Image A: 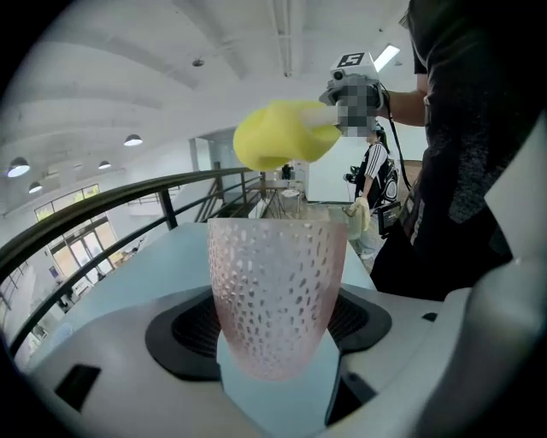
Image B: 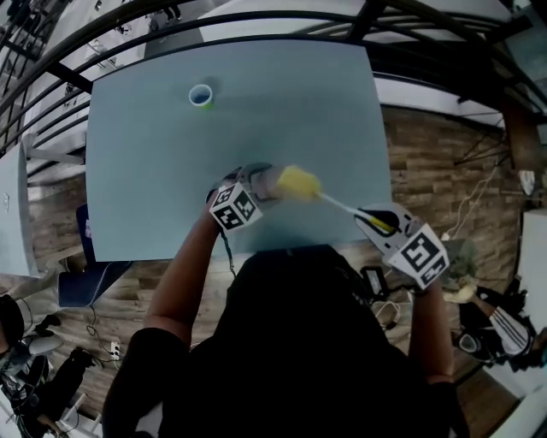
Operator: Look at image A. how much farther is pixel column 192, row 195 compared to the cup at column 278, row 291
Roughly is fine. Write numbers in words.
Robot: two hundred sixty-four centimetres
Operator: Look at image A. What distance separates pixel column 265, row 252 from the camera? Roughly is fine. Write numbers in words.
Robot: seven centimetres
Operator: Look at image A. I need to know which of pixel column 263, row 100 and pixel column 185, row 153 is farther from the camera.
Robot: pixel column 185, row 153
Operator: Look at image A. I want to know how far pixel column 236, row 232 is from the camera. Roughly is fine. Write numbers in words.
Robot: seven centimetres
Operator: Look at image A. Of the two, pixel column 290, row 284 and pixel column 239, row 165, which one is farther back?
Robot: pixel column 239, row 165
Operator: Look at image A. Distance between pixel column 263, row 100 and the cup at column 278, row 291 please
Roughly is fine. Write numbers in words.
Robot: three hundred ninety-nine centimetres
